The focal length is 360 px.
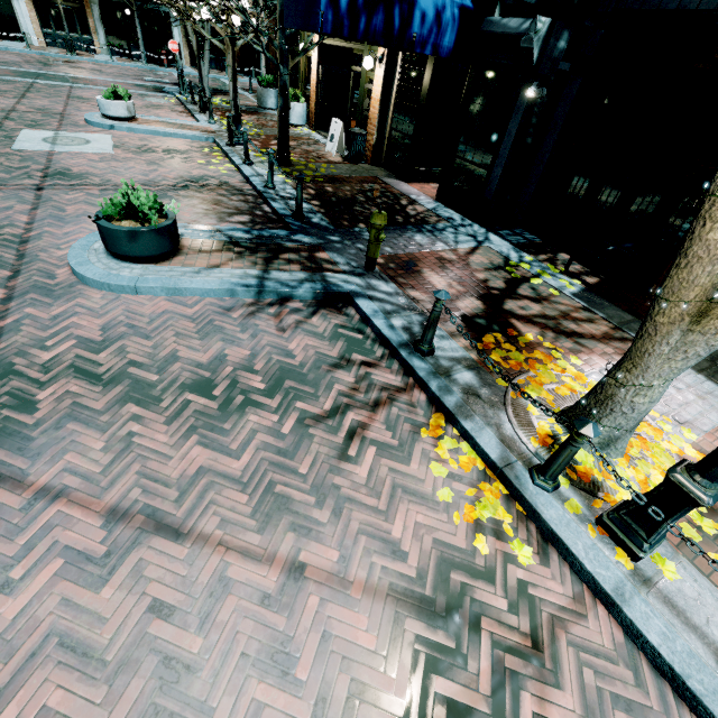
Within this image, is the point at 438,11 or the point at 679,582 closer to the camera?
the point at 679,582

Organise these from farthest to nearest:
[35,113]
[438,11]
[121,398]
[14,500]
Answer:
1. [35,113]
2. [438,11]
3. [121,398]
4. [14,500]

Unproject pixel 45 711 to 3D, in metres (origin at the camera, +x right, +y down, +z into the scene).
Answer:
(-1.69, 1.91, 1.94)

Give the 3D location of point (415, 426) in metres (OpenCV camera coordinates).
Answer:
(0.61, 0.73, 3.84)

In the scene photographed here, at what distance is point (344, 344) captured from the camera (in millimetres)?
4730

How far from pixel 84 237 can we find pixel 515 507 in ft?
22.7

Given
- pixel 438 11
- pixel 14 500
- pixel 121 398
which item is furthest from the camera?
pixel 438 11

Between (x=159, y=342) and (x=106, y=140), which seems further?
(x=106, y=140)

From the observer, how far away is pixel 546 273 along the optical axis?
717 cm

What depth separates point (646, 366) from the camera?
125 inches

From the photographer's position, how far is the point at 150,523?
8.96 feet

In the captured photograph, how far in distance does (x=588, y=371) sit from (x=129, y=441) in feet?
17.8

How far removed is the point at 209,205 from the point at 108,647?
7640mm

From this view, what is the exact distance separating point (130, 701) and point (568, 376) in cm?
509

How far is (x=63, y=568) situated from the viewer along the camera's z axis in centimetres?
244

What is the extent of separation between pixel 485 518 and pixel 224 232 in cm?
606

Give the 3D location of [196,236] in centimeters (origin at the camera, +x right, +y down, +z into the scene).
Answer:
(-279, -212, 618)

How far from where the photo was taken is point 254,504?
9.70 ft

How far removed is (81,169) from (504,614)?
11124 mm

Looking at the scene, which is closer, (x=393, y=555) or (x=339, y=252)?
(x=393, y=555)

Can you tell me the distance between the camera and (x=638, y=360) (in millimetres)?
3213

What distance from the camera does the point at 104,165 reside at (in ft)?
28.3

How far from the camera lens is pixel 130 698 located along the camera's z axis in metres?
2.02
